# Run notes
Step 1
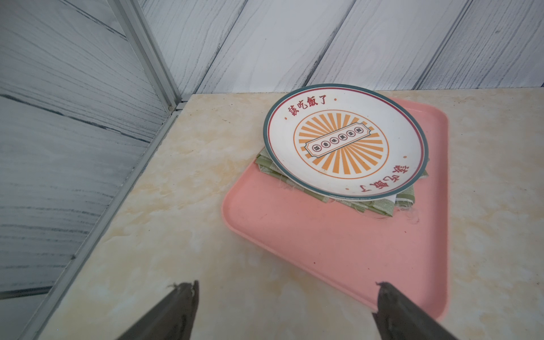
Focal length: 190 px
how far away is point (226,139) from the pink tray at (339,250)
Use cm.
21.6 centimetres.
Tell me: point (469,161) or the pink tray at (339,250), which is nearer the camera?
The pink tray at (339,250).
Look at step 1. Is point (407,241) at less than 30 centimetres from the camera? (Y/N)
Y.
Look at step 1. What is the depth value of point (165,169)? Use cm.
26.6 centimetres.
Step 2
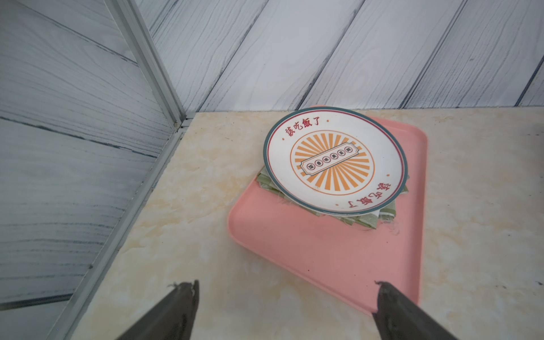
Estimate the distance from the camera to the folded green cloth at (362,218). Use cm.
22.6 centimetres.
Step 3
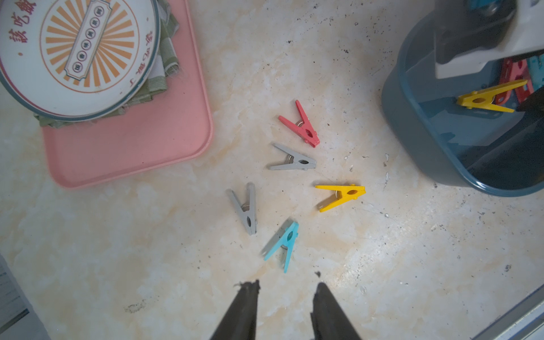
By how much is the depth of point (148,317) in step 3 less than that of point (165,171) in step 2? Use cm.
7.4 centimetres.
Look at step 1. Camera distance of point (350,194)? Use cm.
19.4 centimetres.
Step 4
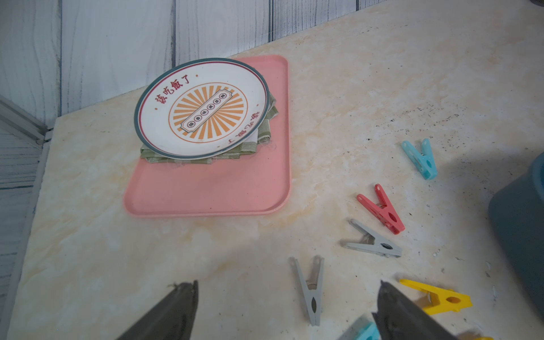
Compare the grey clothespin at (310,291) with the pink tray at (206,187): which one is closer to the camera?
The grey clothespin.
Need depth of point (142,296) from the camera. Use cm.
20.0 centimetres.
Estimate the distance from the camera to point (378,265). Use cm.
19.5 centimetres.
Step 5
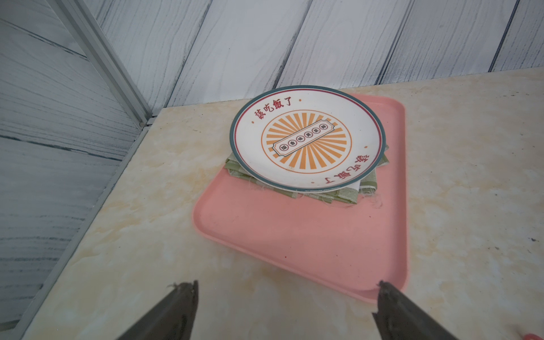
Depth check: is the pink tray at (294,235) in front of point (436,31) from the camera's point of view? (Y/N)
Y.
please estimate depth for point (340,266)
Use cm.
17.5 centimetres.
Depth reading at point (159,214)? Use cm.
22.7 centimetres.
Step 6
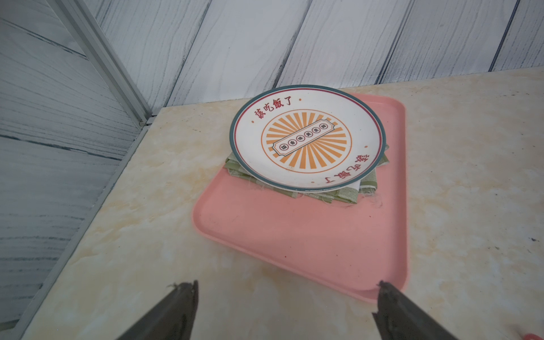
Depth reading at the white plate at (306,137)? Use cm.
26.4 centimetres.
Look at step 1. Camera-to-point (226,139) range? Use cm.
29.6 centimetres.
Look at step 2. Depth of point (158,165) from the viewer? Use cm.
34.6 centimetres.
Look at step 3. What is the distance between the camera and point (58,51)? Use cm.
23.3 centimetres.
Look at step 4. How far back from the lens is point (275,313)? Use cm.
18.3 centimetres.
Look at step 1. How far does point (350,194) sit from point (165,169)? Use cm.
24.4 centimetres.
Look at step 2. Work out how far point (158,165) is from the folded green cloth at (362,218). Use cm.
34.6 centimetres.
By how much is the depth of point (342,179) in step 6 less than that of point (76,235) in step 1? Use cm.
5.0 centimetres.
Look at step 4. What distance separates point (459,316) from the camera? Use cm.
17.0 centimetres.
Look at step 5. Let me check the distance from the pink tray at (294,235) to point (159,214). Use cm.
16.2 centimetres.
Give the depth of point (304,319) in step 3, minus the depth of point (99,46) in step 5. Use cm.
-8.9 centimetres.
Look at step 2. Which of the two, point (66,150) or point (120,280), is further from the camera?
Point (66,150).
